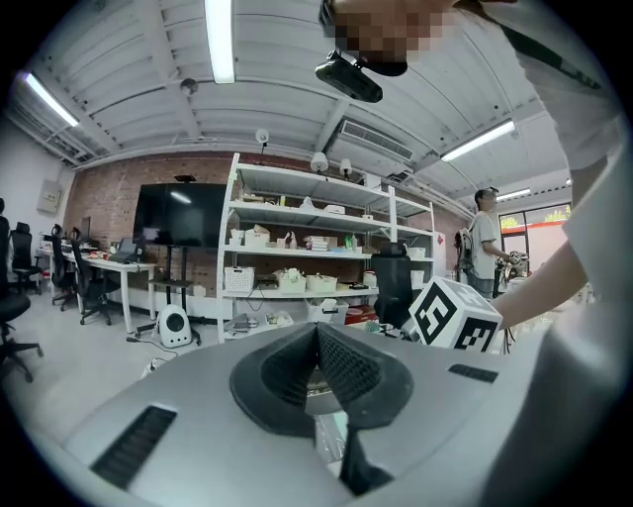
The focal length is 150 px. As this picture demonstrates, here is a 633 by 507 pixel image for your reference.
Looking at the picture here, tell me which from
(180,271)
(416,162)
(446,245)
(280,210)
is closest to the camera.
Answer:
(280,210)

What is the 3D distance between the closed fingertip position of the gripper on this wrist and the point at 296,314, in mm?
1947

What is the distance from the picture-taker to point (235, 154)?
1.282 meters

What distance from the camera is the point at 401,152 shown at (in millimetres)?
1846

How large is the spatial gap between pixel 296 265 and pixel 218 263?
103.0 cm

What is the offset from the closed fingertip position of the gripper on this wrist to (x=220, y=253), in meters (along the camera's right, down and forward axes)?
(-0.865, -0.042, 1.108)

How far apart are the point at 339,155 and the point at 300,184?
3.171 feet

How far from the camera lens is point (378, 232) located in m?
2.257

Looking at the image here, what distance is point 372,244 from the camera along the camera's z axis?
7.853ft

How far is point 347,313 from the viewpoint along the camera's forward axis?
1715mm

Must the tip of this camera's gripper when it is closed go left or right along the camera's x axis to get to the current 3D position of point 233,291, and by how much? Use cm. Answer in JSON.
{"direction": "left", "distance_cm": 74.0}

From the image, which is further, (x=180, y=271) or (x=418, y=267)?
(x=418, y=267)

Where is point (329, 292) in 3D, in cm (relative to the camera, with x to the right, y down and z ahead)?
(15.3, 41.8, 148.6)

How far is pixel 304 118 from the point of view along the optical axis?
1.676 metres

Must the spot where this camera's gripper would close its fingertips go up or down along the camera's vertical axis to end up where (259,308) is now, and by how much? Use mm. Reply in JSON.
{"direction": "down", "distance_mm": 672}

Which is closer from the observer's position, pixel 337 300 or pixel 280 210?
pixel 280 210

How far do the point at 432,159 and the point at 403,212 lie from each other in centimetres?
108.3

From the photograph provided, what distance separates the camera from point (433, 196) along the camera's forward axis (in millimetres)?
2772

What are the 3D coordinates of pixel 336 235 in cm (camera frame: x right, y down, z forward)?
(33.4, -25.2, 223.9)

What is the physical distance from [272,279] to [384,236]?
6.503 feet

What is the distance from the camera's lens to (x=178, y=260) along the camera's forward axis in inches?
62.62

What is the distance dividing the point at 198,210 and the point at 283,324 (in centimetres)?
150.0

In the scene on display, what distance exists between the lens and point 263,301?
6.037 feet

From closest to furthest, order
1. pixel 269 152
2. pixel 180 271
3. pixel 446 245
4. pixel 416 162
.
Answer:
pixel 180 271 → pixel 269 152 → pixel 416 162 → pixel 446 245

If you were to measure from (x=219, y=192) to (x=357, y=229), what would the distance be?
186.3 centimetres

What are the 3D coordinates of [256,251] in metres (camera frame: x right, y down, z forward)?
(-0.546, -0.007, 1.346)

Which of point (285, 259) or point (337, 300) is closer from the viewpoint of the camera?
point (337, 300)
